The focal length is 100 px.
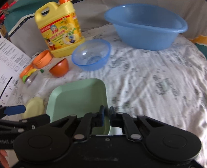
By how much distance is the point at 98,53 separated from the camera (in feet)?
0.94

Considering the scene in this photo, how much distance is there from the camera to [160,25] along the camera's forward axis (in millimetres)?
297

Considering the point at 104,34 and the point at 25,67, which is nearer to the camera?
the point at 104,34

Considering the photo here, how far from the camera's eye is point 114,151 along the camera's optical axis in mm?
44

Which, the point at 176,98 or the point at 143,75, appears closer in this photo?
the point at 176,98

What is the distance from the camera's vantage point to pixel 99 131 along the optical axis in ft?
0.46

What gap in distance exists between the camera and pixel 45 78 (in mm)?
277

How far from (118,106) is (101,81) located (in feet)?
0.19

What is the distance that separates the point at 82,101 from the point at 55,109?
63mm

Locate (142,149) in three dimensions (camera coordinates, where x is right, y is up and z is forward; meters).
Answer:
(0.021, -0.037, 0.044)

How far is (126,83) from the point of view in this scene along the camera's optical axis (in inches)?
8.01

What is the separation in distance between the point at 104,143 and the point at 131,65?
211mm

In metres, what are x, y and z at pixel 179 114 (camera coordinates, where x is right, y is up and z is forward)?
(0.132, -0.052, 0.134)

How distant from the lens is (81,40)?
30.9cm

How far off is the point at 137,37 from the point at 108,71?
12.1 centimetres

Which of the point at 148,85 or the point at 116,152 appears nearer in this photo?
the point at 116,152

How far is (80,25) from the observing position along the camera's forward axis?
0.37 m

